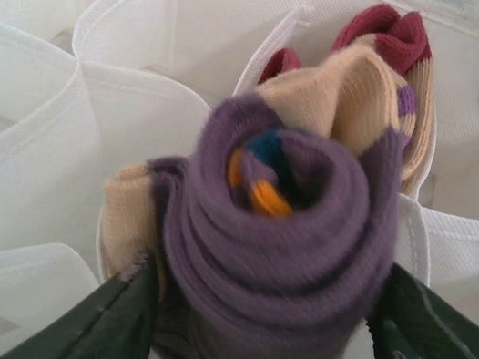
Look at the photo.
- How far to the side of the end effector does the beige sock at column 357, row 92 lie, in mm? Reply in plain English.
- 23 millimeters right or so.
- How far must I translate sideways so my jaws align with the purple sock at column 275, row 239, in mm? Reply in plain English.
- I'd say 2 millimeters right.
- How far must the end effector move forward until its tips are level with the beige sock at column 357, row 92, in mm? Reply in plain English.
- Around 13 millimeters to go.
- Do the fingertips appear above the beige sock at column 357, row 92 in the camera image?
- No.
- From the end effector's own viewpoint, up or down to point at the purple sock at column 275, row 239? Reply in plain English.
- In the picture, up.
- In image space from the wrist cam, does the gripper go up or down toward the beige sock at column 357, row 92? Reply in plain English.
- Go up.
